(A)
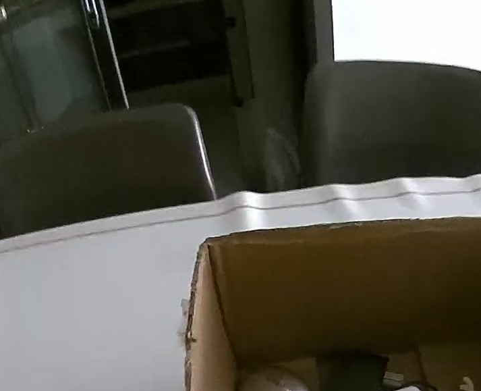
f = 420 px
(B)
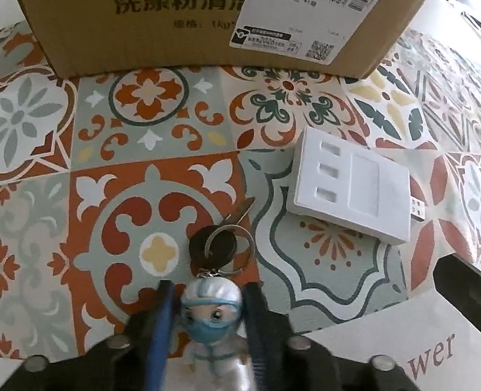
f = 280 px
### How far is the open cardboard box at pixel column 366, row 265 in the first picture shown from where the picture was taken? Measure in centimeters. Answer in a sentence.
From the look of it, the open cardboard box at pixel column 366, row 265 in the first picture shown is 26.5 cm from the camera.

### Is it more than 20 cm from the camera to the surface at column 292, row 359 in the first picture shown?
Yes.

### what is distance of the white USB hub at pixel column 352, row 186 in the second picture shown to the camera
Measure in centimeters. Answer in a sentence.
From the look of it, the white USB hub at pixel column 352, row 186 in the second picture shown is 14.3 cm from the camera.

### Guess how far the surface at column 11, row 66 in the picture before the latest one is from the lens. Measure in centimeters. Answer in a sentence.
Along the camera's viewing axis, the surface at column 11, row 66 in the picture before the latest one is 132.9 cm out.

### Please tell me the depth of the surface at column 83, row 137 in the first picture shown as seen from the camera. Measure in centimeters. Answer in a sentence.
From the look of it, the surface at column 83, row 137 in the first picture shown is 60.5 cm from the camera.

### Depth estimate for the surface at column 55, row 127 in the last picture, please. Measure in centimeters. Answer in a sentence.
From the lens, the surface at column 55, row 127 in the last picture is about 14.2 cm away.

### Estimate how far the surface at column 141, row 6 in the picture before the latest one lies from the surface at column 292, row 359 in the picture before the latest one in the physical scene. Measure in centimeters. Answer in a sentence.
The distance from the surface at column 292, row 359 in the picture before the latest one to the surface at column 141, row 6 in the picture before the latest one is 274.8 cm.

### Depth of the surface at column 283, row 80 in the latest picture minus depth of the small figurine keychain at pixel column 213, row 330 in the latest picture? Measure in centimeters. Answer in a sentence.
Subtracting the depth of the small figurine keychain at pixel column 213, row 330 in the latest picture from that of the surface at column 283, row 80 in the latest picture gives 8.5 cm.

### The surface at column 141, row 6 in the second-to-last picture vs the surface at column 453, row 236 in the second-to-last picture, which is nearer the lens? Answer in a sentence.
Depth-wise, of the surface at column 141, row 6 in the second-to-last picture and the surface at column 453, row 236 in the second-to-last picture, the nearer is the surface at column 453, row 236 in the second-to-last picture.

